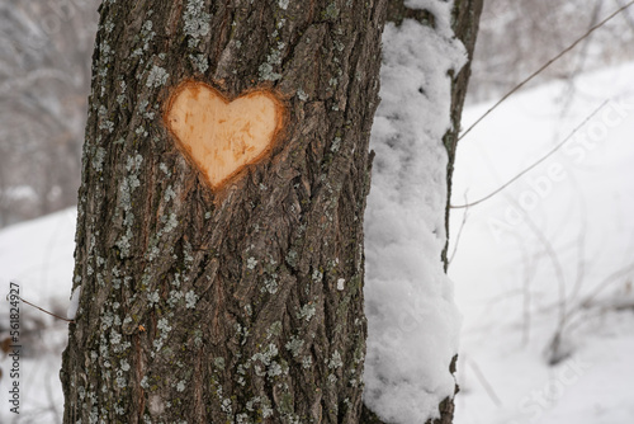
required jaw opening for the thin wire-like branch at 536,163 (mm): 3
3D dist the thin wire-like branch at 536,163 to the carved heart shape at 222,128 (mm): 389
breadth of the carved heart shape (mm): 97
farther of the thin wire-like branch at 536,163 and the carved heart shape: thin wire-like branch
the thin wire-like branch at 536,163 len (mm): 226
